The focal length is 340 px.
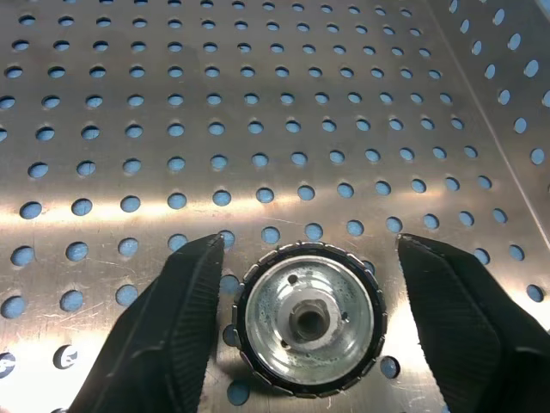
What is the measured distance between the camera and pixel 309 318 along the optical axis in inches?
3.62

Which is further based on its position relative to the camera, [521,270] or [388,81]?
[388,81]

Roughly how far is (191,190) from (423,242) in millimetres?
81

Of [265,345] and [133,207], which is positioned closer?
[265,345]

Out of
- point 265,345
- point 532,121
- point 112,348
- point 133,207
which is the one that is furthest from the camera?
point 532,121

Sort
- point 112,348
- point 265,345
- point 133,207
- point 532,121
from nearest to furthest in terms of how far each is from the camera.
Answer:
point 112,348 → point 265,345 → point 133,207 → point 532,121

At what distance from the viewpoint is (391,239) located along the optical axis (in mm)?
129

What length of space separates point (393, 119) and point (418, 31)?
7.1 cm

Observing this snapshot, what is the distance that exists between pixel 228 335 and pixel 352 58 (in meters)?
0.148

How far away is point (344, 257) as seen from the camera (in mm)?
96

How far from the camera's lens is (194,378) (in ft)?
0.237

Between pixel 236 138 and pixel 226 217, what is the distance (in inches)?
1.44

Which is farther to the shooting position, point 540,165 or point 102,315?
point 540,165

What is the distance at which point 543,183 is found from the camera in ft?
0.469

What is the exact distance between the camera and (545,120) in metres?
0.149

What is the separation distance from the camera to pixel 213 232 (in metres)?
0.121

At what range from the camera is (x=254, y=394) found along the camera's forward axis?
0.322 feet

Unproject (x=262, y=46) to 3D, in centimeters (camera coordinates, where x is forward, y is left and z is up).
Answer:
(16.9, 0.4, 7.9)

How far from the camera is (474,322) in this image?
6.5 centimetres

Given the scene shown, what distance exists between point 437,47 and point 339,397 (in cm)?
18.3

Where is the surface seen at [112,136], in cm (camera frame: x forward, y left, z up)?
(13.3, 6.2, 2.7)

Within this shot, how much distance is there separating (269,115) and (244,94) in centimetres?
1.6

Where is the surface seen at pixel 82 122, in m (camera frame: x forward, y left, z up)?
(0.135, 0.075, 0.033)
